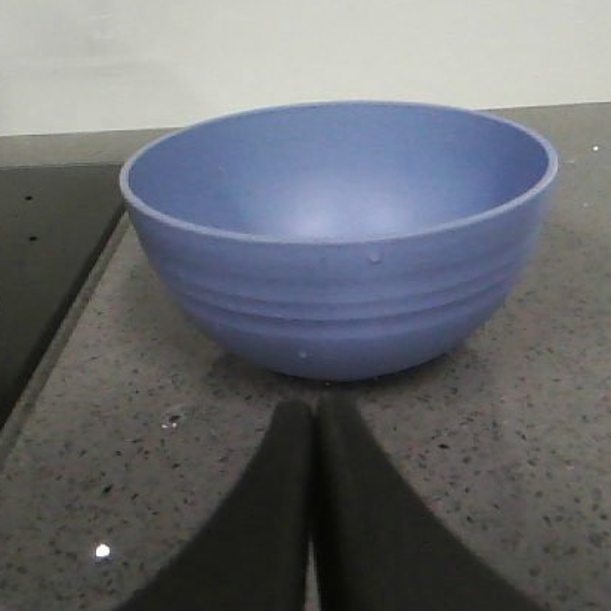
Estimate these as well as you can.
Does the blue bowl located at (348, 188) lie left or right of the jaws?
right
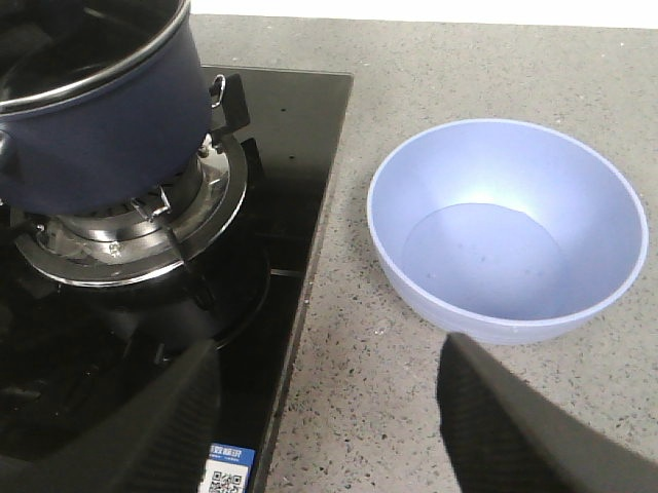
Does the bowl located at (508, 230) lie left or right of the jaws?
right
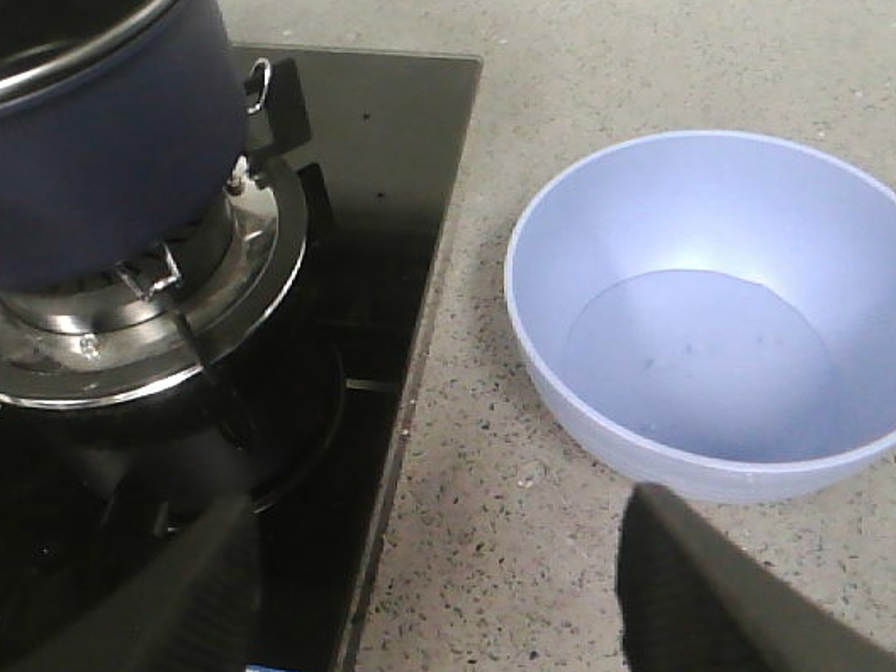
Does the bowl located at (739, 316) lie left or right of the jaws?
right
